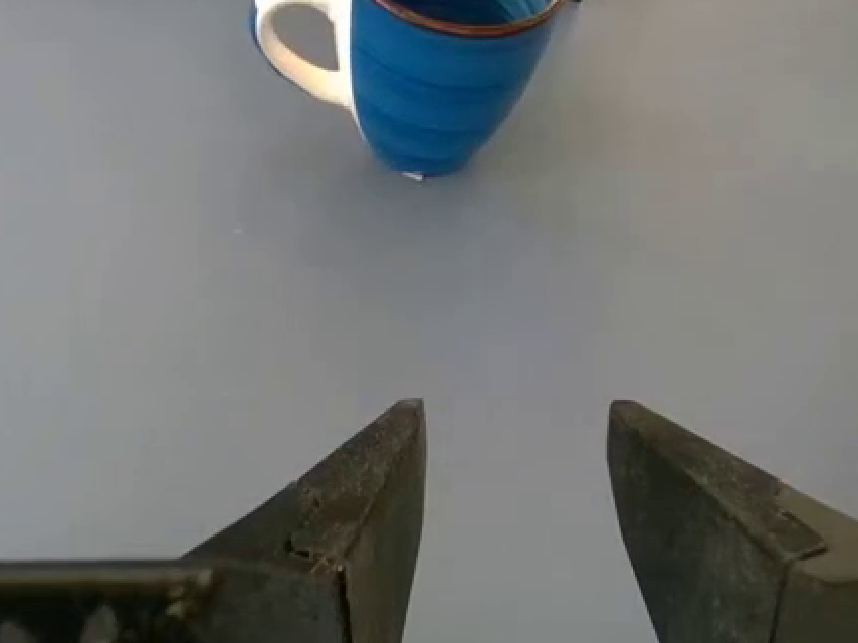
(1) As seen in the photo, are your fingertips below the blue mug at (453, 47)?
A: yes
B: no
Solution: A: yes
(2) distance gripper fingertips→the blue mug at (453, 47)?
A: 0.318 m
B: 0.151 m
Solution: B: 0.151 m
